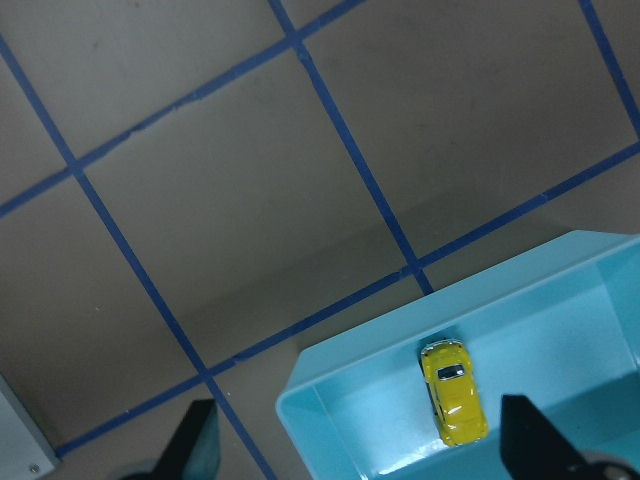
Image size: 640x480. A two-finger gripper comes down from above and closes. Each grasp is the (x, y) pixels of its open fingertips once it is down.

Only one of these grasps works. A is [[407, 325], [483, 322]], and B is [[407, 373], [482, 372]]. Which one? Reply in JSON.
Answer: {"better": "B", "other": "misses"}

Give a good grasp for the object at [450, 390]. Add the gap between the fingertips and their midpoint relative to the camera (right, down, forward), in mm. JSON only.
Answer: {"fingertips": [[418, 396], [482, 379]], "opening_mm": 65, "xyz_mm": [123, 150, 458]}

